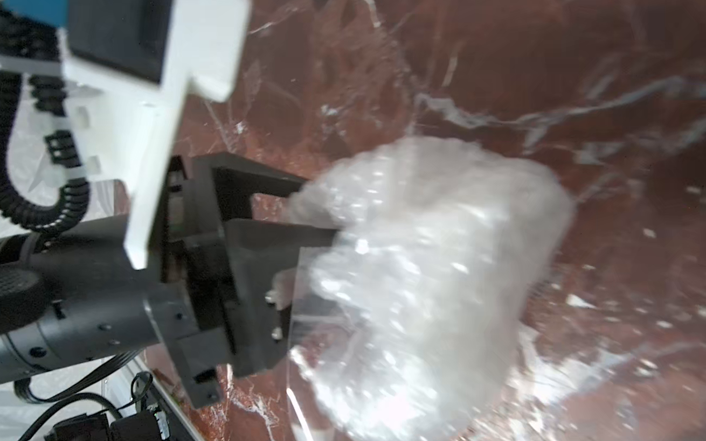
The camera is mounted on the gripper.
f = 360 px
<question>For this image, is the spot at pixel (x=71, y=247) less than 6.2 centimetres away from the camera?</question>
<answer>no</answer>
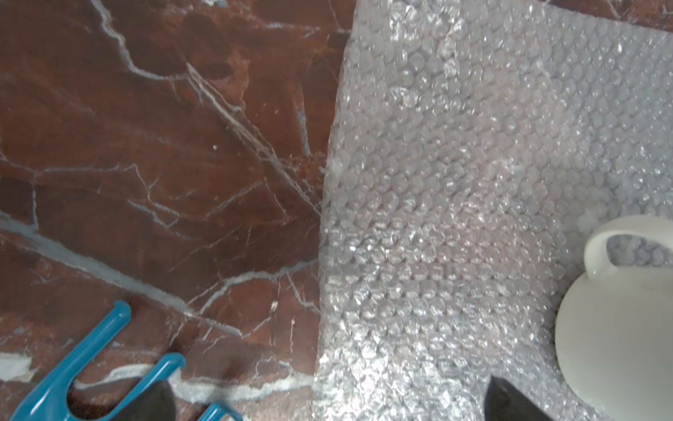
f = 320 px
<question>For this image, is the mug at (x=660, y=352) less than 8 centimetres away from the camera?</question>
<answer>no</answer>
